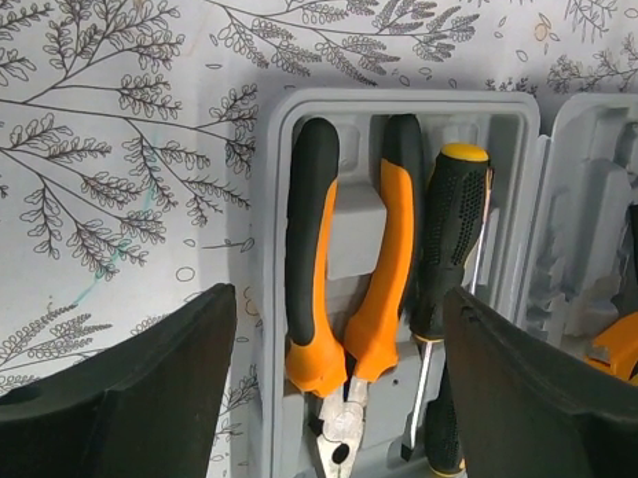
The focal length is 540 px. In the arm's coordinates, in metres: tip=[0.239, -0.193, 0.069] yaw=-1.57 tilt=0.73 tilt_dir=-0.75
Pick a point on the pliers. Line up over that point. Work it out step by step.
Pliers: at (316, 371)
Where the gripper would land: (279, 249)
Error right in the picture ~ 0.012 m
Error up in the picture ~ -0.051 m
Picture right, in the arm's axes = (cos(yaw), sin(yaw)) = (cos(-1.57), sin(-1.57)) = (0.001, -1.000)
Picture up, in the arm's axes = (-sin(yaw), cos(yaw)) = (1.000, 0.001)
Move = error right * picture right + error up * picture up = 0.012 * (0.001, -1.000) + (-0.051) * (1.000, 0.001) = (-0.051, -0.012) m
New position = tip + move = (0.239, -0.193) + (-0.051, -0.012) = (0.188, -0.205) m
Length of the move = sqrt((-0.051)**2 + (-0.012)**2) = 0.052 m
Already lined up (within 0.02 m)? 0.052 >= 0.02, so no
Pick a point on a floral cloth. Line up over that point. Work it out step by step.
Floral cloth: at (106, 39)
Where the gripper would land: (279, 249)
Error right in the picture ~ -0.041 m
Error up in the picture ~ 0.067 m
Picture right, in the arm's axes = (cos(yaw), sin(yaw)) = (cos(-1.57), sin(-1.57)) = (0.001, -1.000)
Picture up, in the arm's axes = (-sin(yaw), cos(yaw)) = (1.000, 0.001)
Move = error right * picture right + error up * picture up = -0.041 * (0.001, -1.000) + 0.067 * (1.000, 0.001) = (0.067, 0.041) m
New position = tip + move = (0.239, -0.193) + (0.067, 0.041) = (0.306, -0.152) m
Length of the move = sqrt(0.067**2 + 0.041**2) = 0.079 m
Already lined up (within 0.02 m)? 0.079 >= 0.02, so no
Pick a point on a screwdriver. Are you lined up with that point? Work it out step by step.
Screwdriver: at (458, 192)
Where the gripper would land: (279, 249)
Error right in the picture ~ 0.068 m
Error up in the picture ~ 0.012 m
Picture right, in the arm's axes = (cos(yaw), sin(yaw)) = (cos(-1.57), sin(-1.57)) = (0.001, -1.000)
Picture up, in the arm's axes = (-sin(yaw), cos(yaw)) = (1.000, 0.001)
Move = error right * picture right + error up * picture up = 0.068 * (0.001, -1.000) + 0.012 * (1.000, 0.001) = (0.012, -0.068) m
New position = tip + move = (0.239, -0.193) + (0.012, -0.068) = (0.251, -0.261) m
Length of the move = sqrt(0.012**2 + (-0.068)**2) = 0.069 m
Lined up (within 0.02 m)? 0.069 >= 0.02, so no
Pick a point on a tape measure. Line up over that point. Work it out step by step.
Tape measure: at (631, 350)
Where the gripper would land: (279, 249)
Error right in the picture ~ 0.187 m
Error up in the picture ~ -0.090 m
Picture right, in the arm's axes = (cos(yaw), sin(yaw)) = (cos(-1.57), sin(-1.57)) = (0.001, -1.000)
Picture up, in the arm's axes = (-sin(yaw), cos(yaw)) = (1.000, 0.001)
Move = error right * picture right + error up * picture up = 0.187 * (0.001, -1.000) + (-0.090) * (1.000, 0.001) = (-0.090, -0.187) m
New position = tip + move = (0.239, -0.193) + (-0.090, -0.187) = (0.149, -0.380) m
Length of the move = sqrt((-0.090)**2 + (-0.187)**2) = 0.208 m
Already lined up (within 0.02 m)? 0.208 >= 0.02, so no
